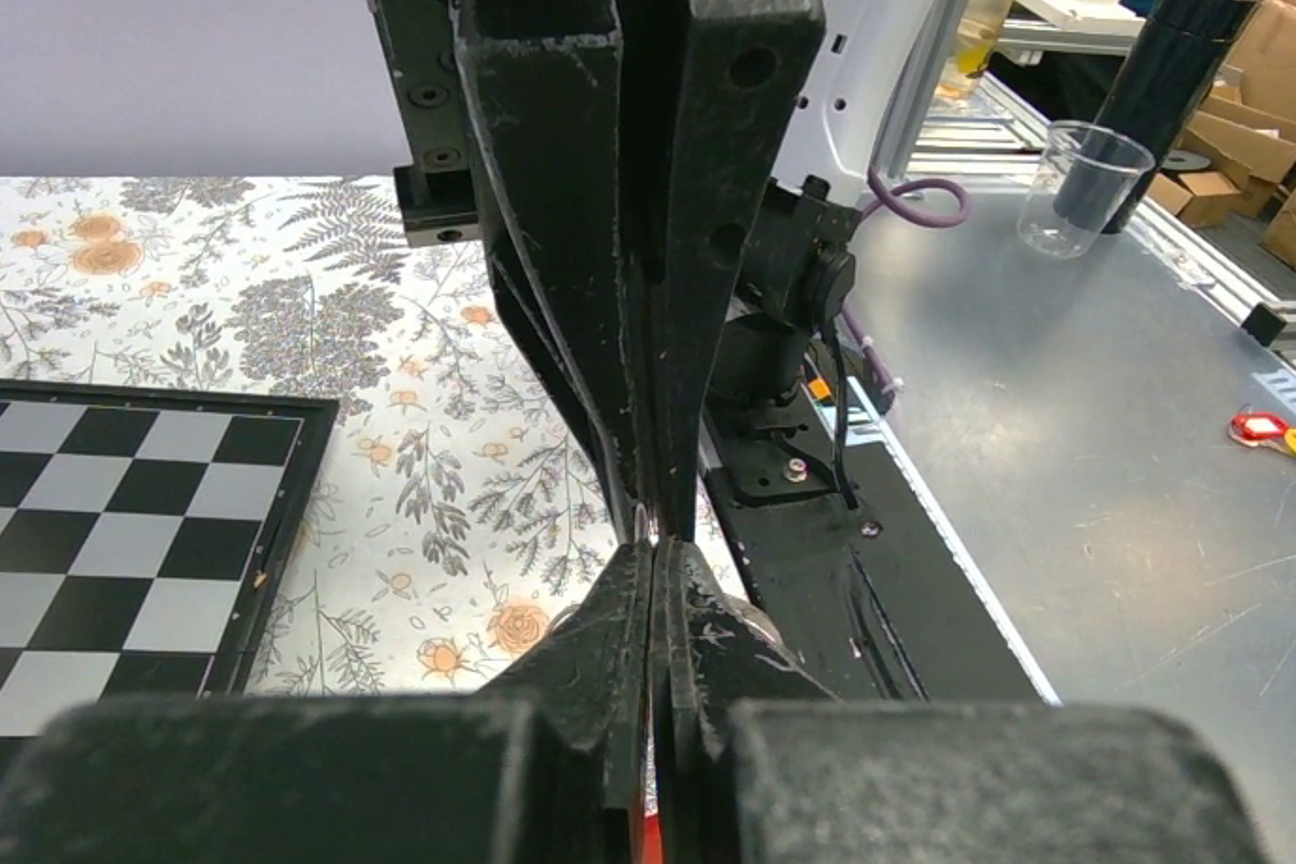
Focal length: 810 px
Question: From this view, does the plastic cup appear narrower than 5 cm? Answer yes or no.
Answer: No.

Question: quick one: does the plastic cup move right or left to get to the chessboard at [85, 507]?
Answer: Left.

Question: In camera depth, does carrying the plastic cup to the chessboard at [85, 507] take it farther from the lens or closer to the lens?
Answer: Closer.

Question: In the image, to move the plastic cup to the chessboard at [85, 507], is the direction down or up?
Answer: Down.

